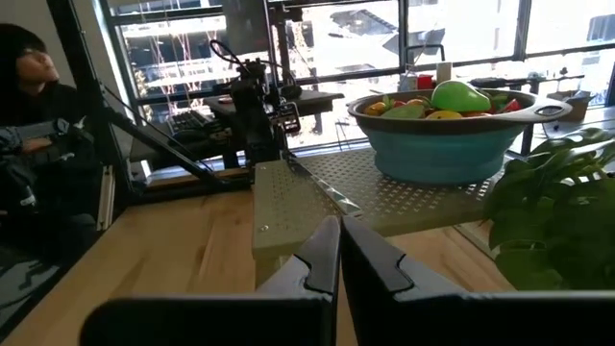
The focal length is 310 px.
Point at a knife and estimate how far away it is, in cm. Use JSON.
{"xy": [349, 208], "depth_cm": 28.1}
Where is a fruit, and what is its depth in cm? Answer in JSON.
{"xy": [455, 96], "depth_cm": 34.5}
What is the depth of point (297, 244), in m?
0.256
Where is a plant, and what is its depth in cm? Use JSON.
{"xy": [550, 207], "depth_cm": 19.7}
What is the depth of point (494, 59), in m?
3.876
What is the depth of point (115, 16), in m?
3.123
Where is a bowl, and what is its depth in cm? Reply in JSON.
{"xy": [432, 152], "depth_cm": 29.0}
